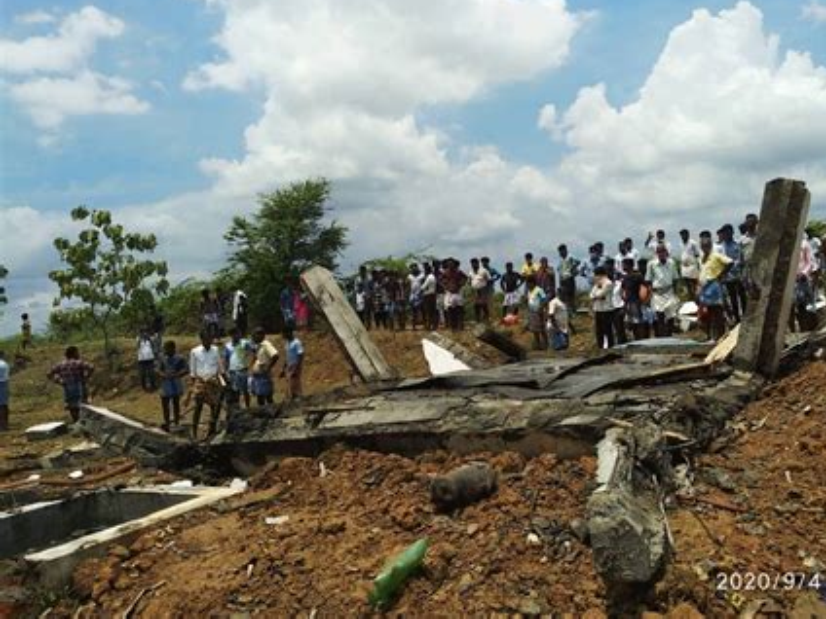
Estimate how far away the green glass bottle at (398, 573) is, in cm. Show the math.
Edges: (427, 539), (371, 605)
Physical size ≈ 41.6 cm
Apparent size = √((427 − 371)² + (605 − 539)²) = 87 px
Focal length ≈ 800 px
Distance from the camera = focal length × physical size ÷ apparent size = 800 × 41.6 ÷ 87 = 382.5 cm
